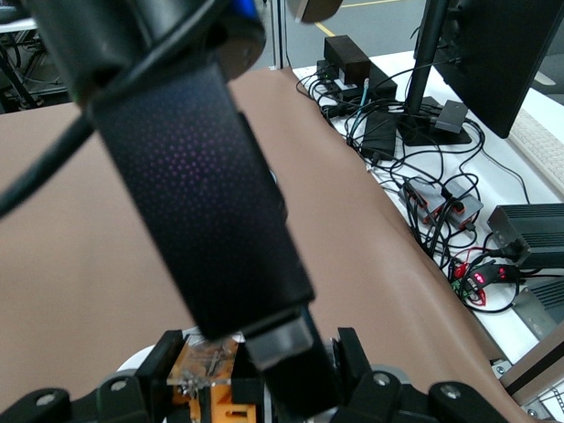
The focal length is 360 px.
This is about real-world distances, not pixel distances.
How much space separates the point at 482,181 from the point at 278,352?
2.876ft

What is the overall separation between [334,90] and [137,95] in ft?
3.583

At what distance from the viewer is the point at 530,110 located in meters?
1.048

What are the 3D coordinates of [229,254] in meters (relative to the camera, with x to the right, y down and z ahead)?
(-0.014, 0.012, 0.097)

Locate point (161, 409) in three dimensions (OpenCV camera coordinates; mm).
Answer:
(-43, 71, 125)

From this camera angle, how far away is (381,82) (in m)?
1.052

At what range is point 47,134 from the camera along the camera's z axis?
40.76 inches

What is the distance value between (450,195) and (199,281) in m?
0.745

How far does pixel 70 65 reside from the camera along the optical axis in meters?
0.102

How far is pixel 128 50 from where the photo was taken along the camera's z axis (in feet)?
0.329

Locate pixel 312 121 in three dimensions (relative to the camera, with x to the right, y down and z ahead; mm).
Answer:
(88, -265, 1036)

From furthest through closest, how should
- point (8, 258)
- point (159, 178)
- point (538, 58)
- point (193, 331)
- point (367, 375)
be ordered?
1. point (8, 258)
2. point (538, 58)
3. point (193, 331)
4. point (367, 375)
5. point (159, 178)

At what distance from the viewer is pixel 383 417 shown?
0.289 ft

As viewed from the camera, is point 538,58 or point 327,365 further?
point 538,58

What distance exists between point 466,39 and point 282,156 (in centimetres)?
49.7

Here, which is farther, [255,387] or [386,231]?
[386,231]

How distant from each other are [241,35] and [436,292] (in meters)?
0.610

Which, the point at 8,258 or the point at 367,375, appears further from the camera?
the point at 8,258

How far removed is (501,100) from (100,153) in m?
0.975

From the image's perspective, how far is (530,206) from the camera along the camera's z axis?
0.686 m

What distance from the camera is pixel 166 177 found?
0.092 m

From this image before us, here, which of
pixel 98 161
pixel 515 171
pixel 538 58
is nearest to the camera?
pixel 538 58

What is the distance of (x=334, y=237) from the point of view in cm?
71.7
